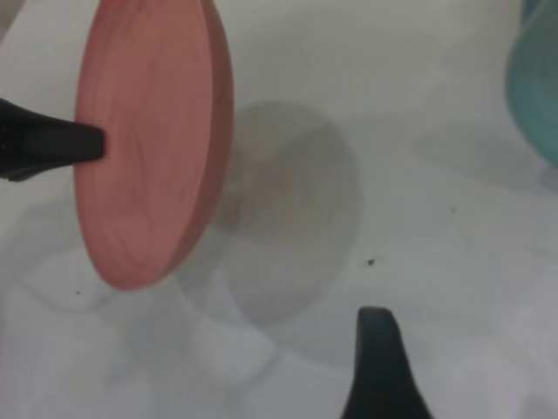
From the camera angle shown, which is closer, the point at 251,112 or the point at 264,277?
the point at 264,277

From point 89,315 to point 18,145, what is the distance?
0.210 meters

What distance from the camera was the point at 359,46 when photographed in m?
0.468

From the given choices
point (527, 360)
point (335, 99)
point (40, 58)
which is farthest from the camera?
point (40, 58)

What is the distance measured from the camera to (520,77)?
0.889 feet

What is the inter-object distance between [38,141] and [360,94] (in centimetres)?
25.1

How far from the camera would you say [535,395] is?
0.296 metres

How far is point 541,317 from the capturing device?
1.019 ft

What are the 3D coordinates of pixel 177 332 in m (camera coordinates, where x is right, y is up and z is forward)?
(-0.080, -0.098, 0.439)

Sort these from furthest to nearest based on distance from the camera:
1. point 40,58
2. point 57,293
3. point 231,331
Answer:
point 40,58 > point 57,293 > point 231,331

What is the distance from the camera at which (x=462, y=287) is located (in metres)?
0.340

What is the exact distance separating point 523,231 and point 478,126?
3.44 inches

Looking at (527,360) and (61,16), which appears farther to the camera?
(61,16)

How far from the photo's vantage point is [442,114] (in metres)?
0.399

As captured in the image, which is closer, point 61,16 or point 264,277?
point 264,277

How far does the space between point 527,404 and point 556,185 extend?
136 mm

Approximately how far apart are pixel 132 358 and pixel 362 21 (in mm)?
357

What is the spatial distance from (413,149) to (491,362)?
0.161 metres

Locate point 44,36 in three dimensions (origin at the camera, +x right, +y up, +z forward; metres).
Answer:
(-0.329, 0.255, 0.768)

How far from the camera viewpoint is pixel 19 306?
0.553m

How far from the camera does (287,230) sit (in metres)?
0.426

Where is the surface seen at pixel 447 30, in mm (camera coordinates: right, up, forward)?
(139, 146, 428)

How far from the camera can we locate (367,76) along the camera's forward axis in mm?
450
